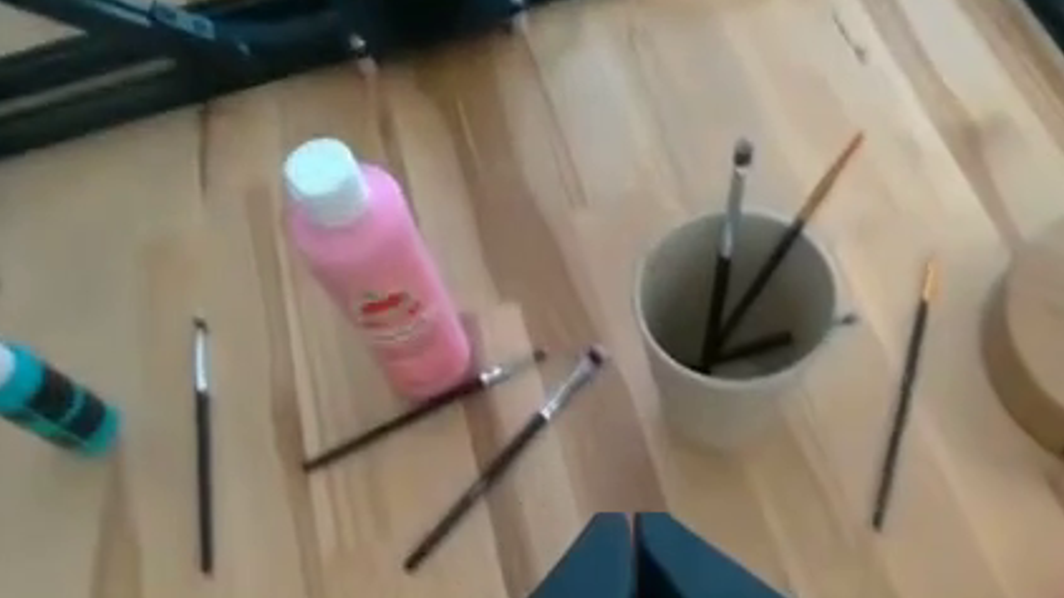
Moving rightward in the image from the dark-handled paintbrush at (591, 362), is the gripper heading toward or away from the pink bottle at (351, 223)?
away from
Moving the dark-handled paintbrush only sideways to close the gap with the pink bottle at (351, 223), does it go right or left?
left
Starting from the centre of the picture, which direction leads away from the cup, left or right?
left
